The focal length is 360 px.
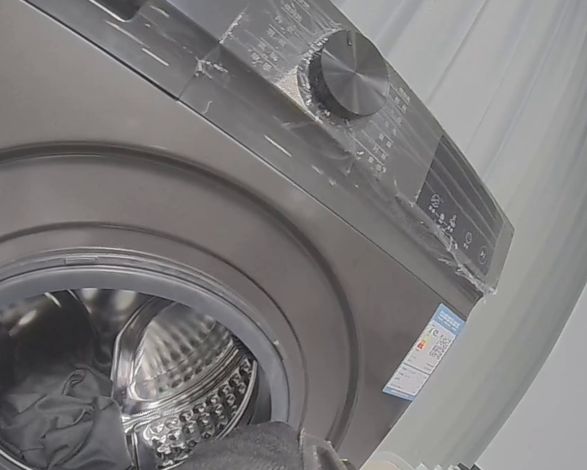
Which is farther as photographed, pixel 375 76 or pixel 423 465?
pixel 423 465

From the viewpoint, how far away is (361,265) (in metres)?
0.289

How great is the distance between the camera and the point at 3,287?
7.04 inches

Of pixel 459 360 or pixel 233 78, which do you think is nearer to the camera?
pixel 233 78

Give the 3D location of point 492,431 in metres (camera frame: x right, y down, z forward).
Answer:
(1.275, 1.231, 1.927)

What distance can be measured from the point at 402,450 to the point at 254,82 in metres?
1.750

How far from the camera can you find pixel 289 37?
21.0cm

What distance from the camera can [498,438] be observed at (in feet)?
6.368

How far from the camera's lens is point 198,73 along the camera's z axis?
7.61 inches

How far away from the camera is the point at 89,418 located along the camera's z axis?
363 millimetres

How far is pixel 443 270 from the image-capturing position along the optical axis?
33.5 cm

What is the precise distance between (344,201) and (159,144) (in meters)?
0.134

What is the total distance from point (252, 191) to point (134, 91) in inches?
3.71

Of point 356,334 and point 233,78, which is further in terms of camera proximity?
point 356,334

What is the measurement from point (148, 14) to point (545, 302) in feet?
7.106

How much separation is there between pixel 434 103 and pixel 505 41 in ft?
1.468

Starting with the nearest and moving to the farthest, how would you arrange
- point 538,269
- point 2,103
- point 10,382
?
1. point 2,103
2. point 10,382
3. point 538,269

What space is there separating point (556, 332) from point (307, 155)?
2.479m

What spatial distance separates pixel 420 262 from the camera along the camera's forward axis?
1.039 feet

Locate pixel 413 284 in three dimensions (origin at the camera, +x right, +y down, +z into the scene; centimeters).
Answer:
(11.0, 4.5, 32.2)

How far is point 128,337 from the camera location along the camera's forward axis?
0.498 m

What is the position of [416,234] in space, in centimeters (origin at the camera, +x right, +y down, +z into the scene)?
(10.6, -0.1, 30.3)

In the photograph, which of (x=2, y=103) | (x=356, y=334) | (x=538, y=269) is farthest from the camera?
(x=538, y=269)
